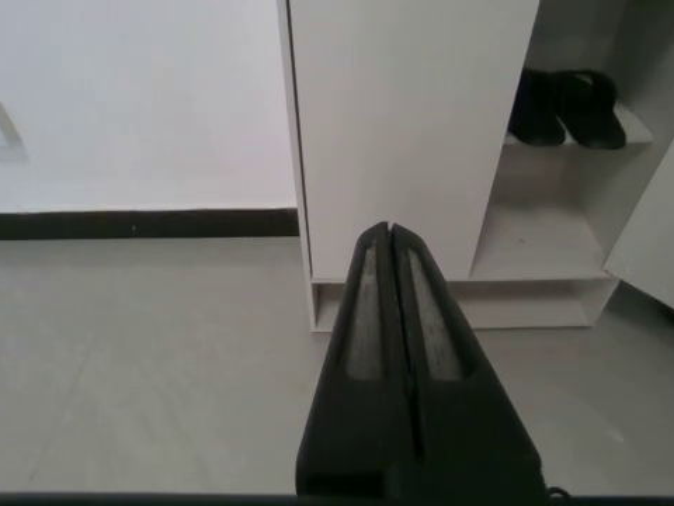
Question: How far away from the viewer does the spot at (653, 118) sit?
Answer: Approx. 604 mm.

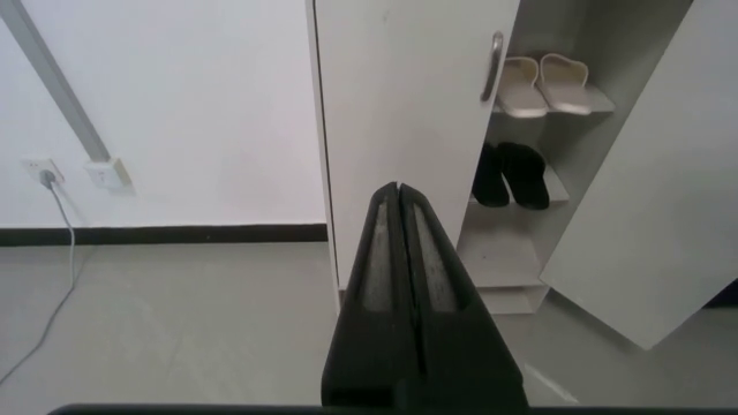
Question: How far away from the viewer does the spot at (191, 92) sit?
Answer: Approx. 780 mm.

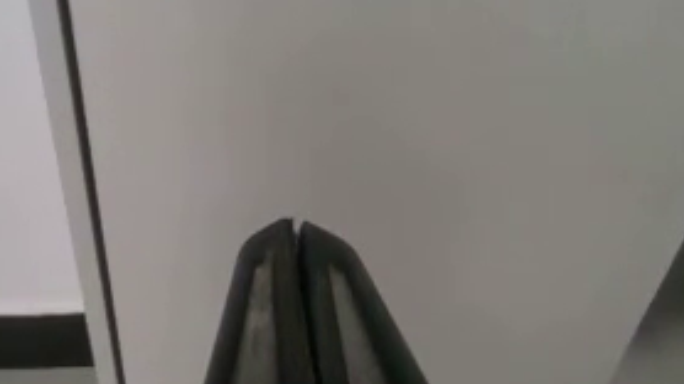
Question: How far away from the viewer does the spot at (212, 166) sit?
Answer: Approx. 278 mm.

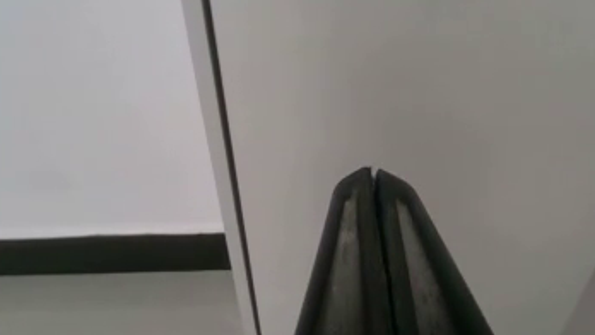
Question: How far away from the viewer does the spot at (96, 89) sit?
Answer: Approx. 585 mm.

